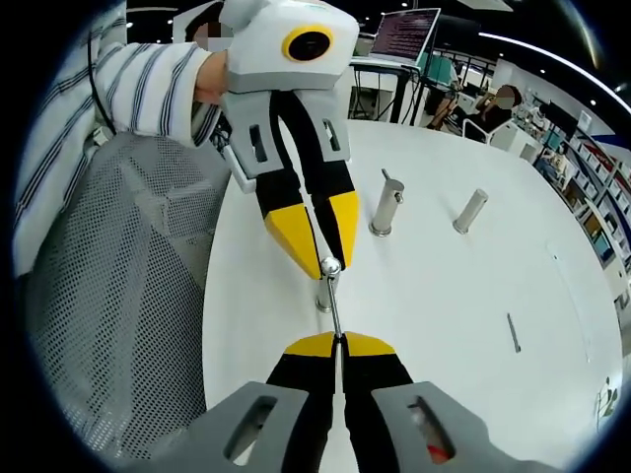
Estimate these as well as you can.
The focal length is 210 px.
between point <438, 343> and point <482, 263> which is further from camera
point <482, 263>
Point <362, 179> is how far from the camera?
29 cm
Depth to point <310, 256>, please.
12 cm
